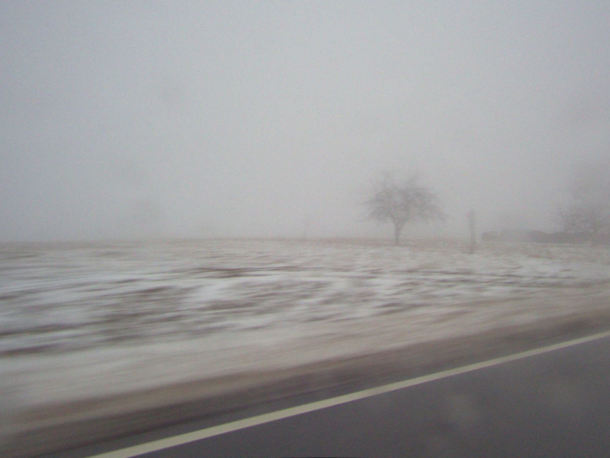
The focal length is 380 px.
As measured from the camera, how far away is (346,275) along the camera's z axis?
38.3ft

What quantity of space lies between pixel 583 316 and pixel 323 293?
506 centimetres

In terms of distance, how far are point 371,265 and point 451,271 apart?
3199mm

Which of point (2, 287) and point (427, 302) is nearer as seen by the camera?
point (427, 302)

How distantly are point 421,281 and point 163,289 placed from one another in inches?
272

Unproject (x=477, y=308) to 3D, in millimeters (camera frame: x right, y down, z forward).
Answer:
(3431, 1513, 7273)

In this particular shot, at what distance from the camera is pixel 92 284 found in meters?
9.24

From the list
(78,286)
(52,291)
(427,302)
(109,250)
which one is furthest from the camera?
(109,250)

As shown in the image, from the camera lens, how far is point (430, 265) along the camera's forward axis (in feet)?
47.7

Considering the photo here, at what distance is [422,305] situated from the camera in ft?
24.8

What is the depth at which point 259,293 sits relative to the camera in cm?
856

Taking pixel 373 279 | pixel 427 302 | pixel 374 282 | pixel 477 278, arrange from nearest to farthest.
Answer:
1. pixel 427 302
2. pixel 374 282
3. pixel 373 279
4. pixel 477 278

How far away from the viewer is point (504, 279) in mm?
11702

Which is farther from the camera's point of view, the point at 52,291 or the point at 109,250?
the point at 109,250

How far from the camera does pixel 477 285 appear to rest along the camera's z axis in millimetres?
10395

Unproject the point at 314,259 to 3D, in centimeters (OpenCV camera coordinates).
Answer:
(45, 132, 1694)

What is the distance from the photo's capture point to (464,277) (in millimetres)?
11989

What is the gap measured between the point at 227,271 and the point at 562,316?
9030 millimetres

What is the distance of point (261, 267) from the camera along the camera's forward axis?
13909 millimetres

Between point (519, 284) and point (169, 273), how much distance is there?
35.4 ft

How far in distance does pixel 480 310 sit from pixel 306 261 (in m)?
9.86

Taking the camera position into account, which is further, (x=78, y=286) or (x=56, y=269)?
(x=56, y=269)

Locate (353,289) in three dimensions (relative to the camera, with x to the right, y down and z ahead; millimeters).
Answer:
(1176, 1406, 9020)
